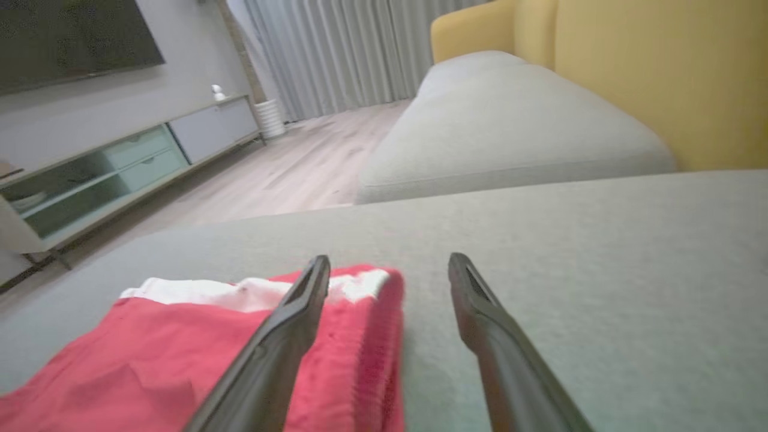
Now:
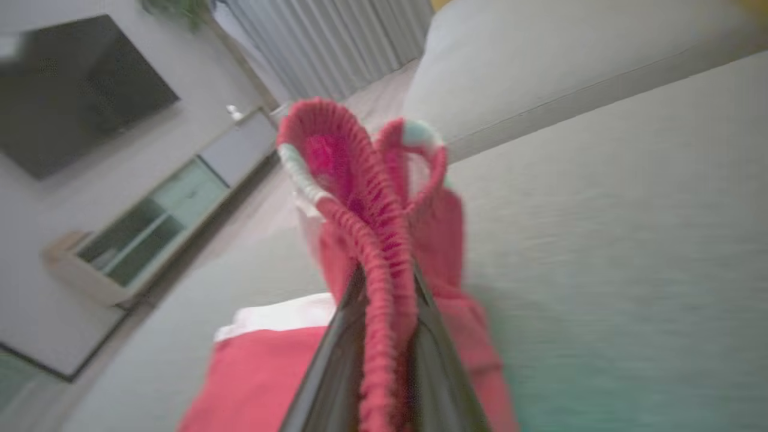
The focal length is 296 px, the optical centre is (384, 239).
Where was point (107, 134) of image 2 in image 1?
[74, 74]
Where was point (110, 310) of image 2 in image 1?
[17, 259]
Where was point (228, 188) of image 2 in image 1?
[188, 165]
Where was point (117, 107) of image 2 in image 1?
[95, 50]
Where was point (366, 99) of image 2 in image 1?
[353, 121]
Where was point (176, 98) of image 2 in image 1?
[161, 61]
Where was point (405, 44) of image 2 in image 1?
[401, 83]
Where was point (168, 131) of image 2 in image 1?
[141, 90]
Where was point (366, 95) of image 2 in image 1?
[354, 116]
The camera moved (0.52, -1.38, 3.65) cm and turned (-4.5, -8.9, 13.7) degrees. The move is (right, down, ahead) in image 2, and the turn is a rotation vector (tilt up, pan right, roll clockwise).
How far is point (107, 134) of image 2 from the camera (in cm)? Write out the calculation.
Same point in image 1: (74, 74)
Lens distortion: too large to triangulate
Depth ≈ 185.0 cm
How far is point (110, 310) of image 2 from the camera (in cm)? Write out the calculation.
Same point in image 1: (17, 259)
Lens distortion: too large to triangulate
Depth ≈ 173.8 cm
